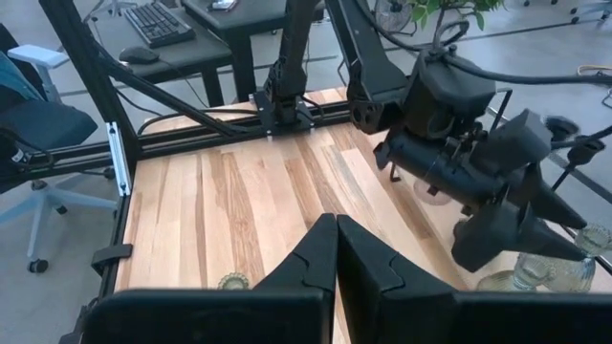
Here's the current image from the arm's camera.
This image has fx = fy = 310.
The camera is separated from the point at (435, 267) by 0.500 meters.
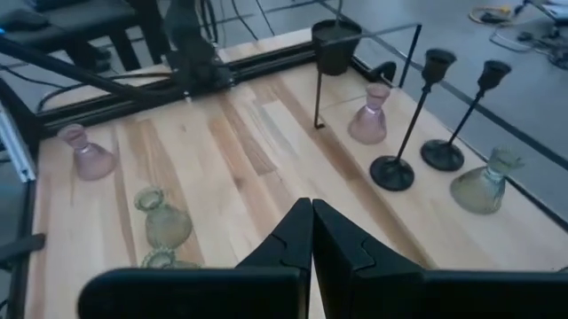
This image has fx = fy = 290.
The camera is separated from the point at (279, 190) by 0.504 meters.
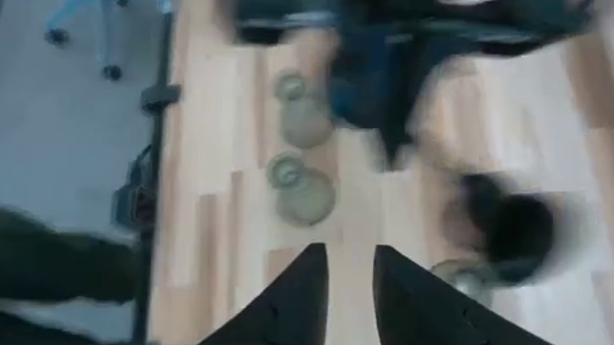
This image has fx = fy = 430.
The camera is separated from the point at (52, 274) by 1.071 meters.
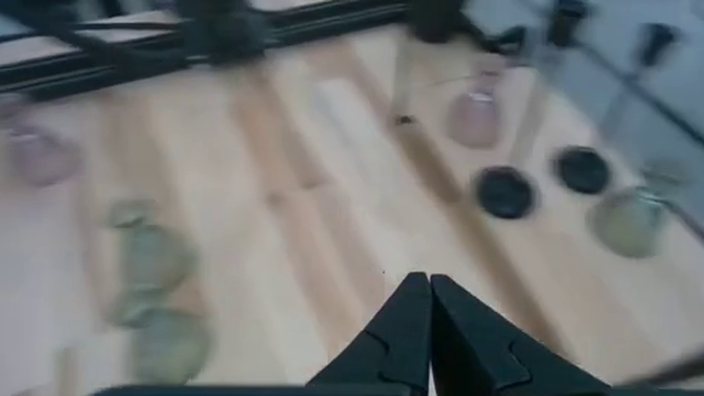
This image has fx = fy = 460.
The camera is separated from the point at (579, 224) by 0.457 meters.
